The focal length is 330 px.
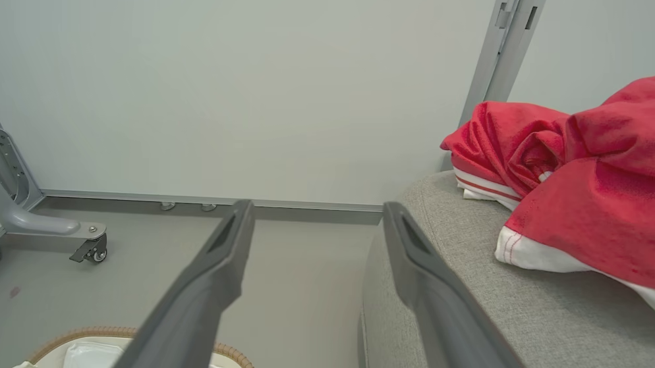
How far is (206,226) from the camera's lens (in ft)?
2.557

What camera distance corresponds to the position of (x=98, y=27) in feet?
1.752

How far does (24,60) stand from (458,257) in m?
0.803

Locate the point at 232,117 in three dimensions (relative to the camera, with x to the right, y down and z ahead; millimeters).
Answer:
(-191, -134, 639)

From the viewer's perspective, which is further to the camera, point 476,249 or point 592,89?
point 592,89

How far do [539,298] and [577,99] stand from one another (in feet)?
1.799

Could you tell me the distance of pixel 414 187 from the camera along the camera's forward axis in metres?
0.417

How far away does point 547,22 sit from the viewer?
1.809 ft

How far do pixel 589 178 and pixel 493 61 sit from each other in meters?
0.444

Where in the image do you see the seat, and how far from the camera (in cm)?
[545,343], 22.2 cm

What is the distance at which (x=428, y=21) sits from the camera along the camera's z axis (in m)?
0.550

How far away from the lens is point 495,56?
586mm

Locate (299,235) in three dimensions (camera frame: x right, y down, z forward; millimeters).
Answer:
(-68, 125, 779)

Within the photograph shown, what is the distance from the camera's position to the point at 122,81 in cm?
59.0

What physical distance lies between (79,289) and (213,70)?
1.687 ft

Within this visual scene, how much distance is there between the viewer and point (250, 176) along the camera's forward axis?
72.1 cm

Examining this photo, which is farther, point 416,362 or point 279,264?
point 279,264

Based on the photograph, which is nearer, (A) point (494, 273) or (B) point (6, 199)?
(A) point (494, 273)

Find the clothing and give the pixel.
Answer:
(617, 191)
